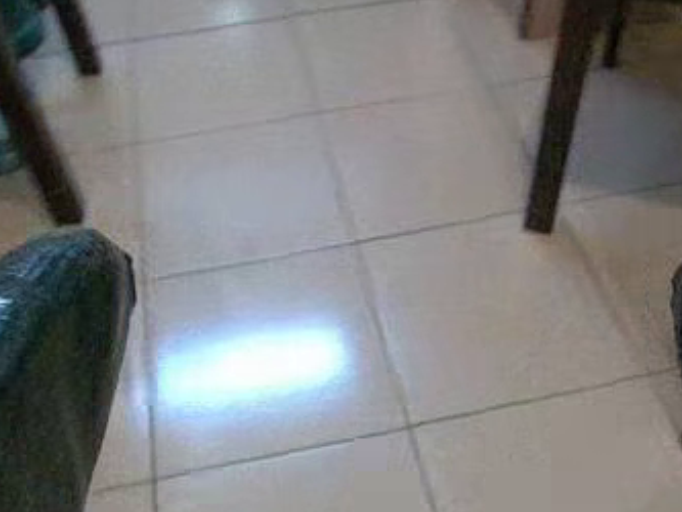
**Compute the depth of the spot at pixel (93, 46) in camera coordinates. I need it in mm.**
1293 mm

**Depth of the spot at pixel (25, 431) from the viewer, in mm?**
72 mm

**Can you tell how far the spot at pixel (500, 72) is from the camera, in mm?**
1267 mm

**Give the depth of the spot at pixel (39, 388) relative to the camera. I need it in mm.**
75 mm

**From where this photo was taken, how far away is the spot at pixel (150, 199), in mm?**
1131 mm

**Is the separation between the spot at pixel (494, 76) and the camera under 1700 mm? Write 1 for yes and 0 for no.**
1

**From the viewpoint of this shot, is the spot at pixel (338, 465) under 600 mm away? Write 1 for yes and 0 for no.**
0

